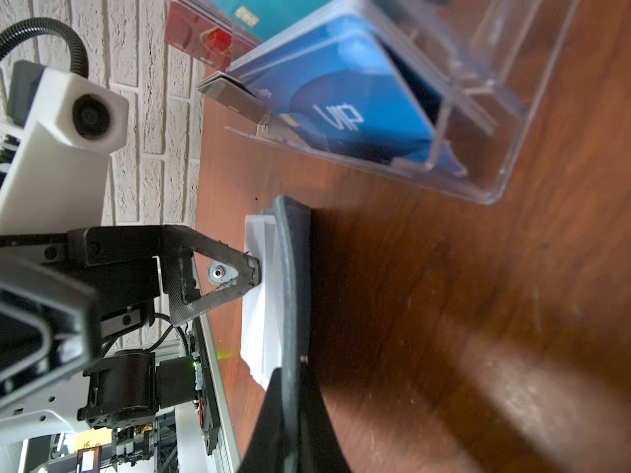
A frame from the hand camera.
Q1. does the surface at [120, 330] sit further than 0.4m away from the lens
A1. no

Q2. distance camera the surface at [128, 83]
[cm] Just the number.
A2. 45.5

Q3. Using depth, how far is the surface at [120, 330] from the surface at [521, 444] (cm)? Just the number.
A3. 19.4

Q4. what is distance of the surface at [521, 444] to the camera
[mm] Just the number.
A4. 75

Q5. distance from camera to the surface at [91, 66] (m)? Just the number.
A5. 0.421

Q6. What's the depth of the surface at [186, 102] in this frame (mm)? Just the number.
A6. 517

